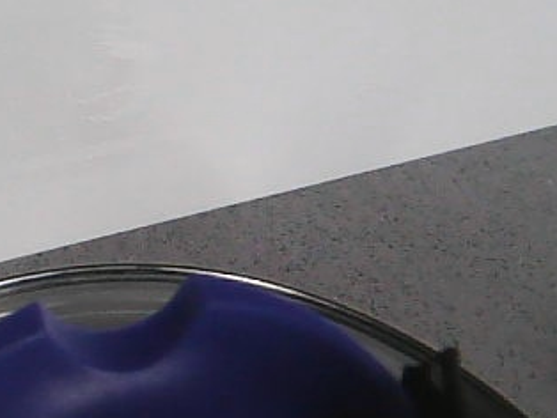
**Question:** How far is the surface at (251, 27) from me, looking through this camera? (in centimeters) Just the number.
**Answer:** 41.6

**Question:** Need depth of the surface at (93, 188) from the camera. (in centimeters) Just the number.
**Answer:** 41.8

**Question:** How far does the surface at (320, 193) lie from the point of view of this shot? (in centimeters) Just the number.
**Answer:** 48.0

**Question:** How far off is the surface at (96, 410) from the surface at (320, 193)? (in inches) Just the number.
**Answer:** 15.0

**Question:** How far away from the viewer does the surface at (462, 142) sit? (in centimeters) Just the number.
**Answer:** 54.8

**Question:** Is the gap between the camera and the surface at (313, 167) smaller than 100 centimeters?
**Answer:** Yes

